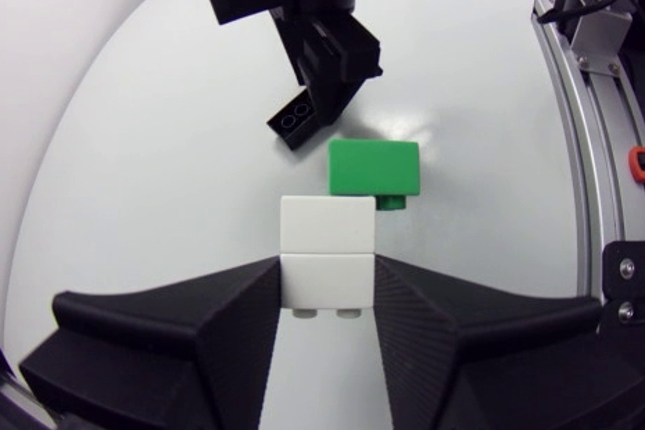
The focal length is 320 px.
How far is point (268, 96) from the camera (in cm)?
32.8
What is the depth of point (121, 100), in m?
0.434
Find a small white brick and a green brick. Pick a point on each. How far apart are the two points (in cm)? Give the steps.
Small white brick: at (326, 279), depth ~ 10.3 cm
Green brick: at (372, 165), depth ~ 11.0 cm
Difference across the image ~ 4.2 cm
Depth difference = 11.0 - 10.3 = 0.7 cm
Straight-line distance = sqrt(difference across the image**2 + depth difference**2) = sqrt(4.2**2 + 0.7**2) = 4.3 cm
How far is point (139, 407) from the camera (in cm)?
2.6
